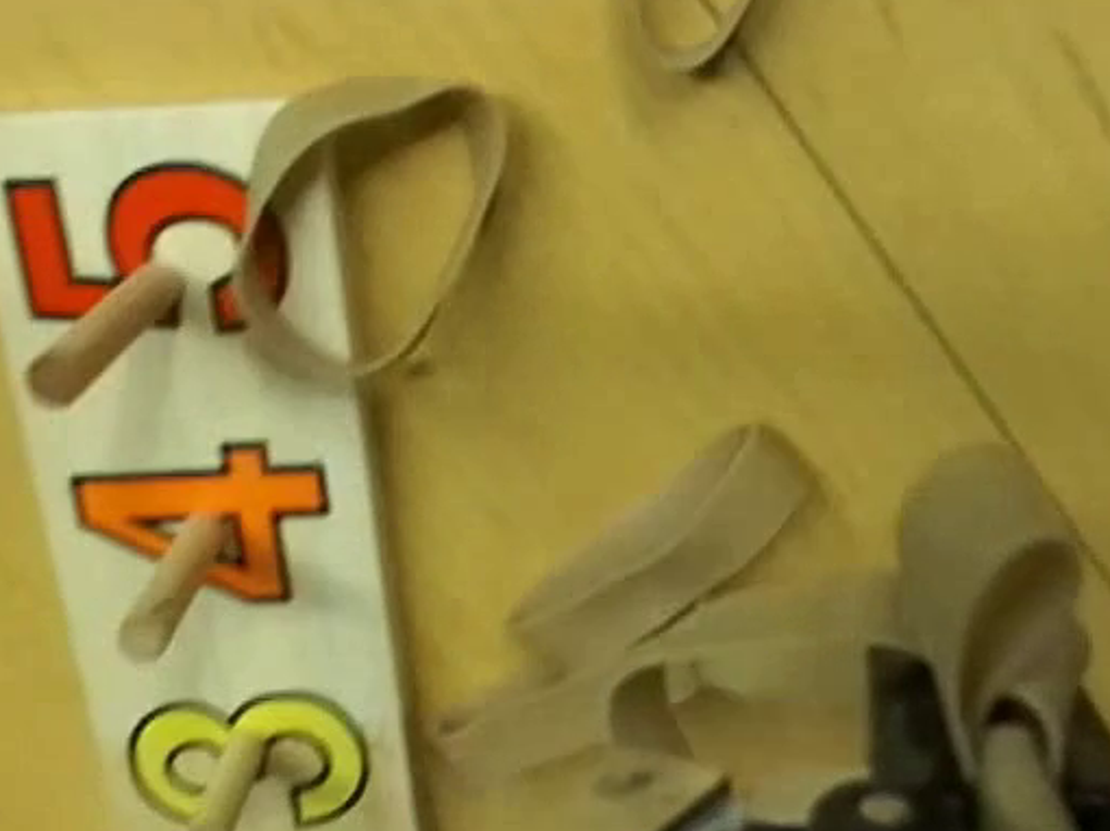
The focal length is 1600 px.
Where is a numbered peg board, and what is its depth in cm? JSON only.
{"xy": [109, 192], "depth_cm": 23.6}
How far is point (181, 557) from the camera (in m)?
0.252
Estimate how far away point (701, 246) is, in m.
0.250
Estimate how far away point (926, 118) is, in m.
0.243
